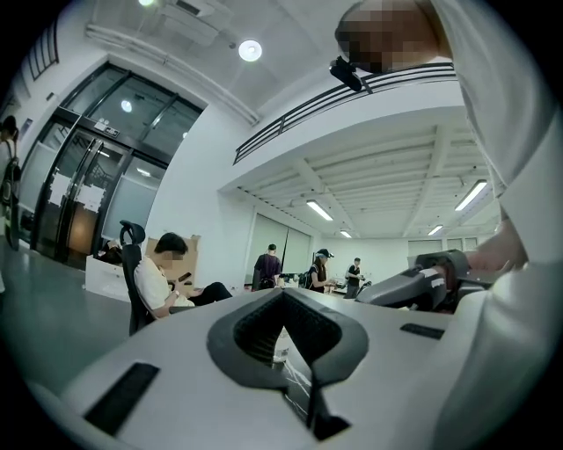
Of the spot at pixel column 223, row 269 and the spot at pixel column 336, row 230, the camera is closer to the spot at pixel column 223, row 269.
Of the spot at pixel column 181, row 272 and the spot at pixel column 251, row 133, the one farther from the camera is the spot at pixel column 251, row 133.
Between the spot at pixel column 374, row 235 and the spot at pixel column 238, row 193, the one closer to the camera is the spot at pixel column 238, row 193.
